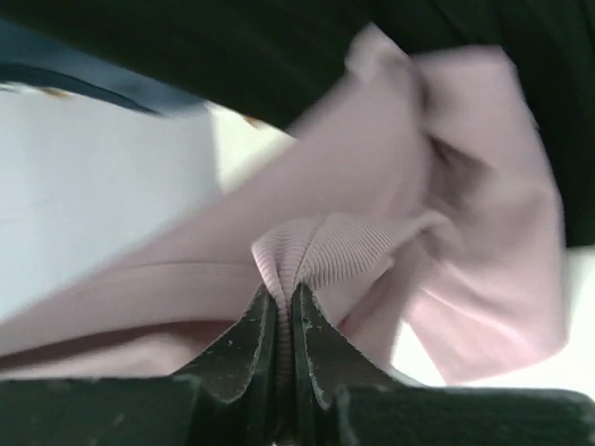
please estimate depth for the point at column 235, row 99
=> 350 mm.
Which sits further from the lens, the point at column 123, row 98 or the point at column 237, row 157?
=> The point at column 237, row 157.
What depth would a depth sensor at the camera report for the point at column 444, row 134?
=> 277 mm.
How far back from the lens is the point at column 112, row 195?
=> 709 mm.
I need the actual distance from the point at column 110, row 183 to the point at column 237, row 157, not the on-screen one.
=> 210 mm.
